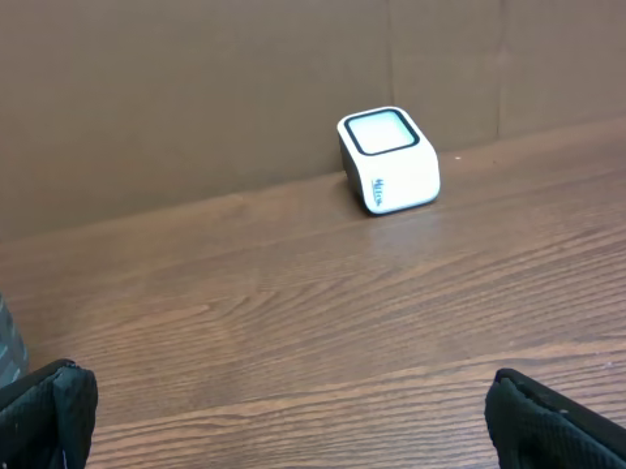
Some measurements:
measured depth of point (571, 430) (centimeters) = 7.1
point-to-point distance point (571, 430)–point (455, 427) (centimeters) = 21.2
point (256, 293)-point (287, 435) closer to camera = point (287, 435)
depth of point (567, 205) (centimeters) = 45.2
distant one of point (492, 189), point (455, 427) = point (492, 189)
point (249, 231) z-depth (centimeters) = 51.5
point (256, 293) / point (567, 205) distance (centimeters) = 33.2
